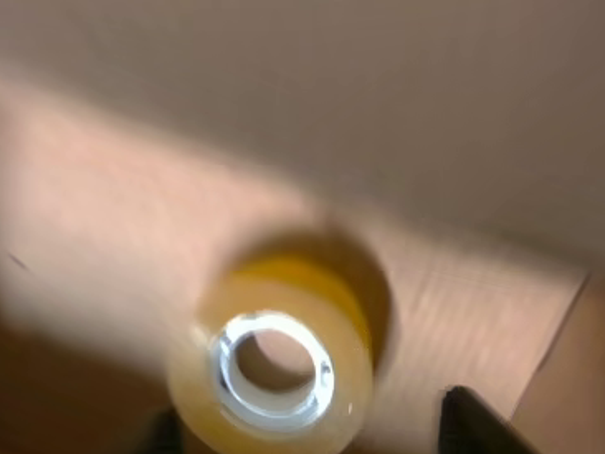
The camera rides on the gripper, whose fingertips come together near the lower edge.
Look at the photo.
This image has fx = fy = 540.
What is the depth value of the tape roll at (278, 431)? Round it.
0.15 m.
Is the robot's tool lined up with the tape roll, allowing 0.05 m of error? Yes or no?
Yes.
